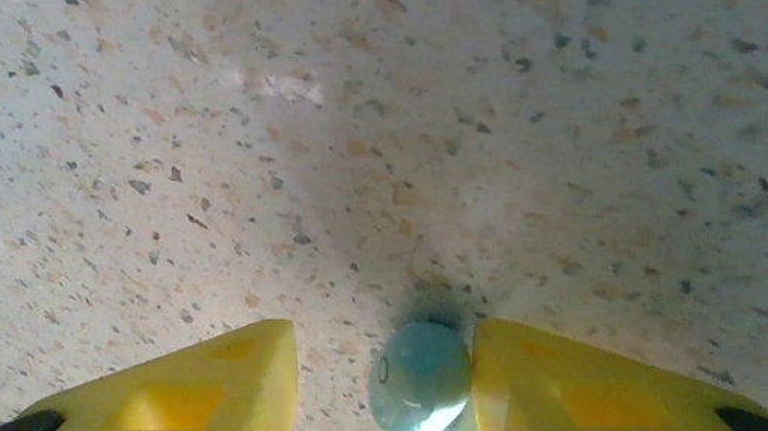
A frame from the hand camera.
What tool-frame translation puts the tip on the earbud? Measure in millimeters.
6 mm to the right; 3 mm down; 4 mm back

